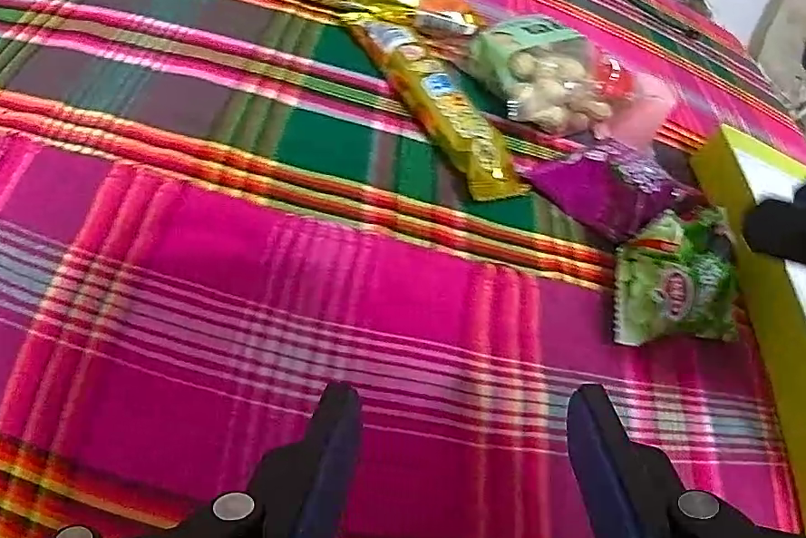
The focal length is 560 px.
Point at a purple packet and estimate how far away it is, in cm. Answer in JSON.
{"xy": [611, 186], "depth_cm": 22.6}
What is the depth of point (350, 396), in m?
0.11
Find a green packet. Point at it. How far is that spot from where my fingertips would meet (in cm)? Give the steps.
Where the fingertips would meet: pixel (458, 402), depth ≈ 13.1 cm
Green packet: pixel (677, 280), depth ≈ 20.7 cm
Forward = object depth − fingertip depth = 20.7 − 13.1 = 7.6 cm
Right of the fingertips ≈ 8.6 cm
Down from the fingertips ≈ -2.6 cm
Total distance = √(forward² + right² + down²) = √(7.6² + 8.6² + (-2.6)²) = 11.8 cm
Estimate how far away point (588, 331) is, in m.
0.21
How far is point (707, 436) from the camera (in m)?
0.20
